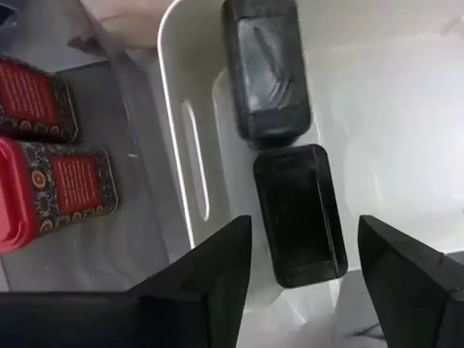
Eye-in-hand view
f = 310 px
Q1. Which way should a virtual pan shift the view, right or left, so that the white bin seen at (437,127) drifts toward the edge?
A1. left

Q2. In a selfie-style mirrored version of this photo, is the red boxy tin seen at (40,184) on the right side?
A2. yes

